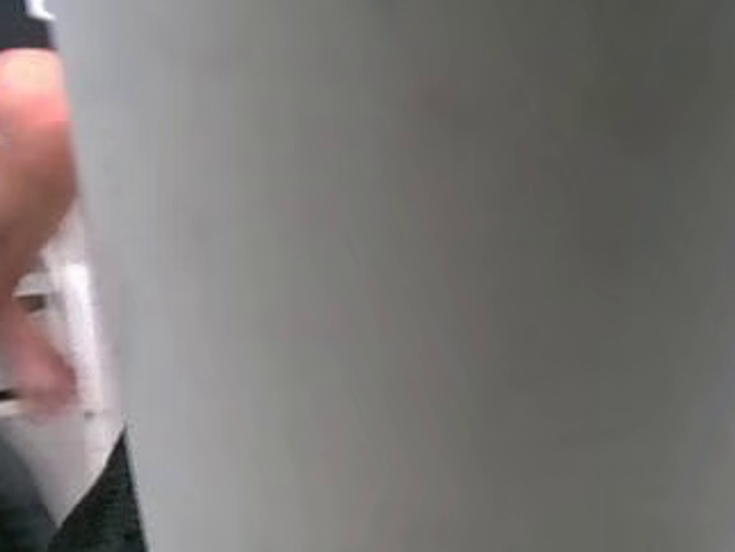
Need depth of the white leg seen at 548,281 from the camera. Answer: about 4.9 centimeters
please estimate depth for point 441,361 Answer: about 5.1 centimeters
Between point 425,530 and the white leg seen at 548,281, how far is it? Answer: about 1.7 centimeters
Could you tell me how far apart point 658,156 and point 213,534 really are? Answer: about 3.7 centimeters
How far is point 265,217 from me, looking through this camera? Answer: about 5.1 centimeters
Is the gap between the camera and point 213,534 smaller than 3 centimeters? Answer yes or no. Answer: no
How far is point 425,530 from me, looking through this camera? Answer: about 5.5 centimeters
